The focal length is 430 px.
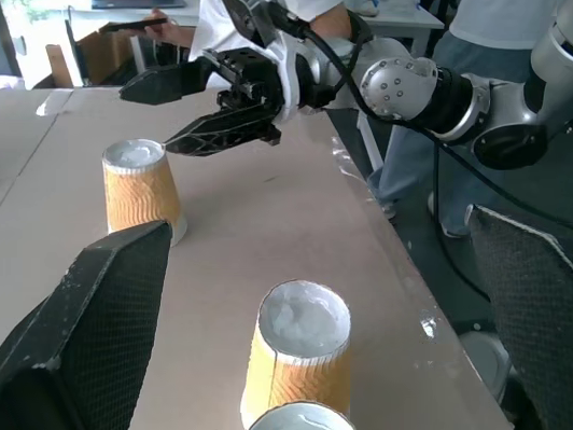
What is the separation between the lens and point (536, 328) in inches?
2.97

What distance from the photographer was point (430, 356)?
309 millimetres

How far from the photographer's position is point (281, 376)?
21.2cm

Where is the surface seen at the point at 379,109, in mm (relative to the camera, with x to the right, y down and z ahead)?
(80, -91, 367)

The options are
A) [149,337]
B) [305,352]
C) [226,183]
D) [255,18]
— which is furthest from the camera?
[226,183]

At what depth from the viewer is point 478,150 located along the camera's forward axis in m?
0.40

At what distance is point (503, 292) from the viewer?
8.5 centimetres

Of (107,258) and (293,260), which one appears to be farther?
(293,260)

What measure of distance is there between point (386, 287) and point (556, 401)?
11.49 inches

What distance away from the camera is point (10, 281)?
33.6 centimetres

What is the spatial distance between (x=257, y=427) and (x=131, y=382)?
0.12 m

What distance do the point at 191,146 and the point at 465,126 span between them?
24.8 centimetres

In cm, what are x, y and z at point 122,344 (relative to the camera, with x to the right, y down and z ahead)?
(-2.8, 2.2, 7.2)

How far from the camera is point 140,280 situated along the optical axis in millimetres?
80

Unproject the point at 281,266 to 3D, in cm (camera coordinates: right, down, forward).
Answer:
(-0.4, 4.5, 37.2)

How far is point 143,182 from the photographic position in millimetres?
333

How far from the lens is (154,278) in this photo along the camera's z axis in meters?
0.09

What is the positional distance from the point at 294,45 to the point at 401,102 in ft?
0.36

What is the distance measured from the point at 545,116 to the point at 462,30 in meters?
0.81

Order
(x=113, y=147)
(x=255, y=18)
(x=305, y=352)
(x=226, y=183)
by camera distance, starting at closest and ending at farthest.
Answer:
1. (x=305, y=352)
2. (x=255, y=18)
3. (x=113, y=147)
4. (x=226, y=183)

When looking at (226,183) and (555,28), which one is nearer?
(555,28)

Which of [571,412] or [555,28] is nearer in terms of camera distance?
[571,412]

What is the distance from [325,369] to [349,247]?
191 millimetres
